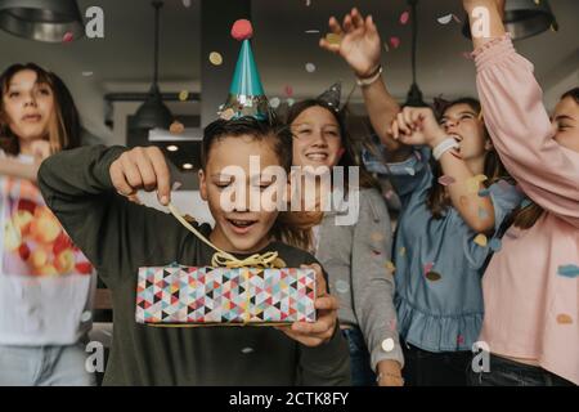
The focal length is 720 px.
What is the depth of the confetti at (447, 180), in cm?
163.2
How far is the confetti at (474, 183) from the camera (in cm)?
161.9
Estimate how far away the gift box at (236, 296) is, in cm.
135.5
